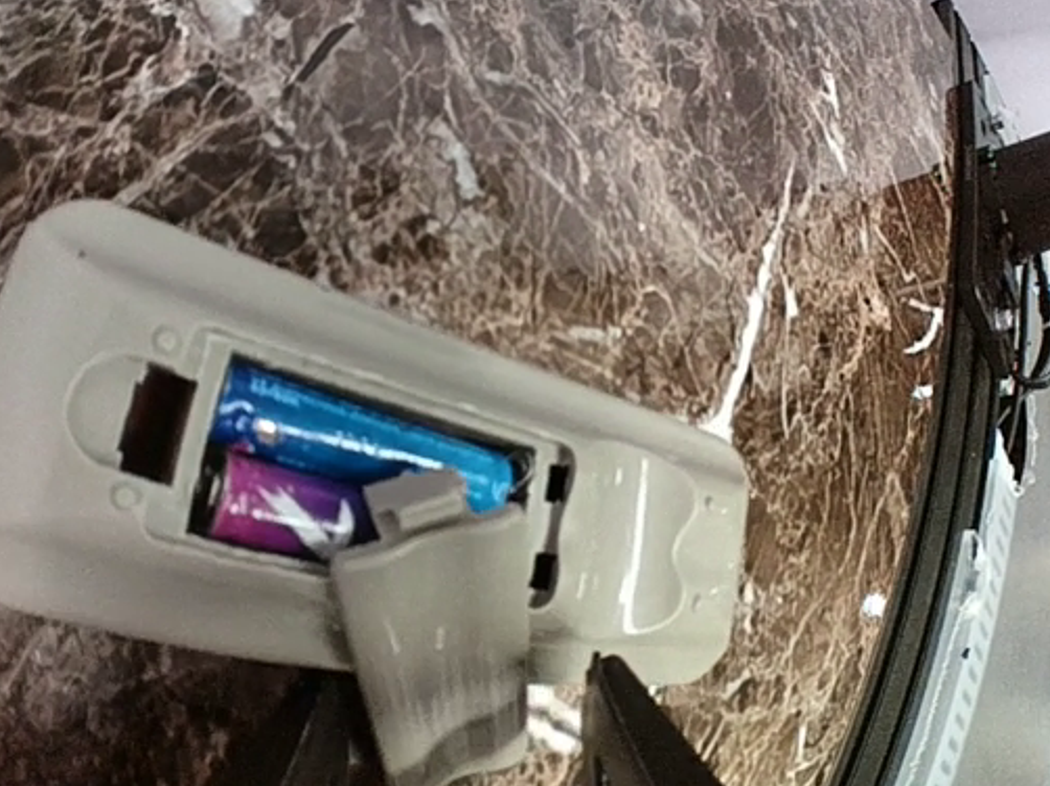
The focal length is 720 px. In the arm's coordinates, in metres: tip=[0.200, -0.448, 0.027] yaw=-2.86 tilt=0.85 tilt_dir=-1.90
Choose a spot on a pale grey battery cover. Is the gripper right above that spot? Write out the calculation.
Pale grey battery cover: at (431, 596)
Going straight down, the gripper lands at: (466, 692)
Offset right in the picture ≈ -0.011 m
Offset up in the picture ≈ 0.016 m
Picture right, in the arm's axes = (cos(yaw), sin(yaw)) = (cos(-2.86), sin(-2.86)) = (-0.961, -0.278)
Picture up, in the arm's axes = (-sin(yaw), cos(yaw)) = (0.278, -0.961)
Move = offset right × picture right + offset up × picture up = -0.011 × (-0.961, -0.278) + 0.016 × (0.278, -0.961) = (0.015, -0.012) m
Target = tip + move = (0.200, -0.448) + (0.015, -0.012) = (0.215, -0.460) m
Distance to move = √(0.015² + (-0.012)²) = 0.019 m
Lined up (within 0.02 m)? 0.019 < 0.02, so yes
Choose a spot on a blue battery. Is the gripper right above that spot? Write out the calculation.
Blue battery: at (279, 419)
Going straight down, the gripper lands at: (466, 692)
Offset right in the picture ≈ -0.030 m
Offset up in the picture ≈ 0.038 m
Picture right, in the arm's axes = (cos(yaw), sin(yaw)) = (cos(-2.86), sin(-2.86)) = (-0.961, -0.278)
Picture up, in the arm's axes = (-sin(yaw), cos(yaw)) = (0.278, -0.961)
Move = offset right × picture right + offset up × picture up = -0.030 × (-0.961, -0.278) + 0.038 × (0.278, -0.961) = (0.039, -0.028) m
Target = tip + move = (0.200, -0.448) + (0.039, -0.028) = (0.239, -0.476) m
Distance to move = √(0.039² + (-0.028)²) = 0.048 m
Lined up (within 0.02 m)? 0.048 ≥ 0.02, so no
